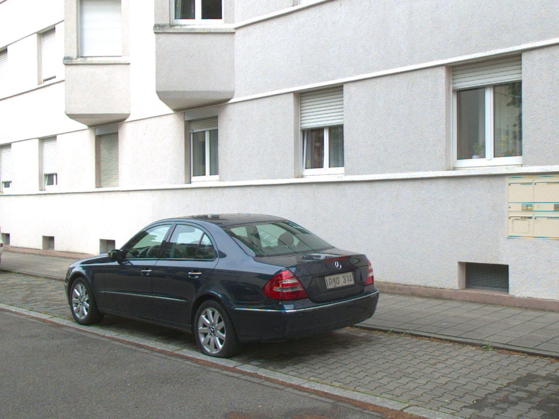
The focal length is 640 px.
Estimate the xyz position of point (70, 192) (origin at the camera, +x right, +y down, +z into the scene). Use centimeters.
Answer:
(-580, -46, 1800)

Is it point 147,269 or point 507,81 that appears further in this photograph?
point 507,81

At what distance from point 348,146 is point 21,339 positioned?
5723 millimetres

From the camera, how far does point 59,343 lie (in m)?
7.80

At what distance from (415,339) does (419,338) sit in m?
0.10

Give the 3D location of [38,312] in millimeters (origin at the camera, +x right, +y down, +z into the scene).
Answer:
(-3698, 1512, 9986)

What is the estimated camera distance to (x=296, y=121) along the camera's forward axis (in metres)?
11.7

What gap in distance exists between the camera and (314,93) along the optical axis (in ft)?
37.8

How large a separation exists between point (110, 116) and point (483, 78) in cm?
971

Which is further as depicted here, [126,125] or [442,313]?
[126,125]

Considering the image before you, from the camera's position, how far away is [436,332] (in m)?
7.41

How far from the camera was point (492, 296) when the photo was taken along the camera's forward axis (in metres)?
8.82

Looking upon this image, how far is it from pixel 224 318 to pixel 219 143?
6.95 metres

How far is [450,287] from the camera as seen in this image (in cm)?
937

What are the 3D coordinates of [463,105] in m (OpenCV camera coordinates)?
(2.94, -1.57, 10.01)

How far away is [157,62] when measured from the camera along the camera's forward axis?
42.3 ft

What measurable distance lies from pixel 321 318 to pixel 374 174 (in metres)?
4.47

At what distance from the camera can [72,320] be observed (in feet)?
30.3

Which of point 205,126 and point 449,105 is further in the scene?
point 205,126

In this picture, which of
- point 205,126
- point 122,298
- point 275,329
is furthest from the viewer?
point 205,126

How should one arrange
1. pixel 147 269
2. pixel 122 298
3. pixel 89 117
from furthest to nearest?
pixel 89 117 > pixel 122 298 > pixel 147 269

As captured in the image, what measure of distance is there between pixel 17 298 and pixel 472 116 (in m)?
8.87

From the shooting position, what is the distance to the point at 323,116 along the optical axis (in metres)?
11.4
